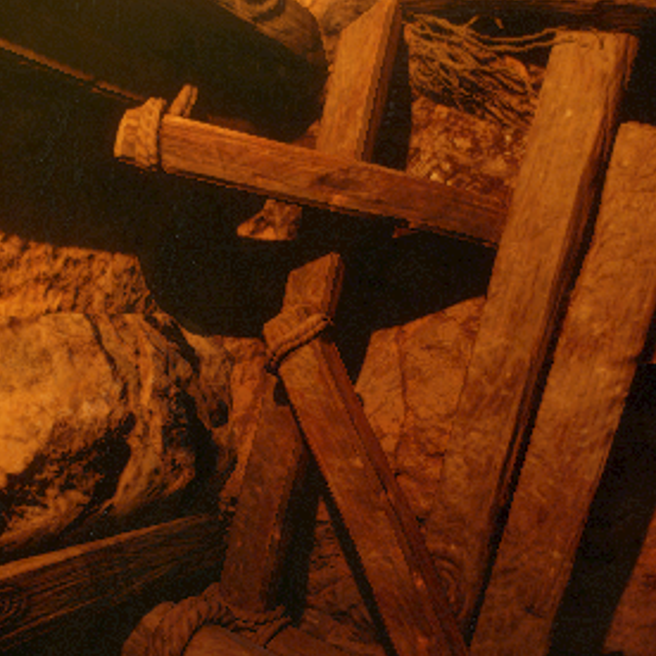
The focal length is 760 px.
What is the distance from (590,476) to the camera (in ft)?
8.43

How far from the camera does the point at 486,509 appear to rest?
2.71 metres

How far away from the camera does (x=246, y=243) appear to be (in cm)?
318

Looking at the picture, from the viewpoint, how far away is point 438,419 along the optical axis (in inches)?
121

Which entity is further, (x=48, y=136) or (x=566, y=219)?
(x=566, y=219)

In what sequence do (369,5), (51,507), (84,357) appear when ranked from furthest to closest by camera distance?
(369,5) > (84,357) > (51,507)

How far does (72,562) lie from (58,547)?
0.21ft

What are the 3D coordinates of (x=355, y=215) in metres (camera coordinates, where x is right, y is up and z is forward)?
(0.08, 0.37, 2.64)

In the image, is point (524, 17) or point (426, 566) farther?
point (524, 17)

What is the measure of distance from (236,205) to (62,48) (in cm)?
117

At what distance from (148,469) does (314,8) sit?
5.58 feet

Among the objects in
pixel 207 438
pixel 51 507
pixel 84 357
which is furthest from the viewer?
pixel 207 438

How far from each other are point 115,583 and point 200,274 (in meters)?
1.30

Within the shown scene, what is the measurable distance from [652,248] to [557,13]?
79cm

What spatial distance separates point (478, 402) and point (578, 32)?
1.24 meters

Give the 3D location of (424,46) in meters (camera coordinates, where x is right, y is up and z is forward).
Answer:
(0.32, 0.99, 2.87)

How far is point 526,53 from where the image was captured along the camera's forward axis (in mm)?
2927

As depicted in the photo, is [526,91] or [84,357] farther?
[526,91]

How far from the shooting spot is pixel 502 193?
311cm

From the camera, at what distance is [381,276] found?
10.6 ft

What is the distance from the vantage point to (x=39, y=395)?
2.28m

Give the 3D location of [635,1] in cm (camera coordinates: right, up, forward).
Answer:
(87, 93, 240)

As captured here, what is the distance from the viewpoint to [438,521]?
110 inches
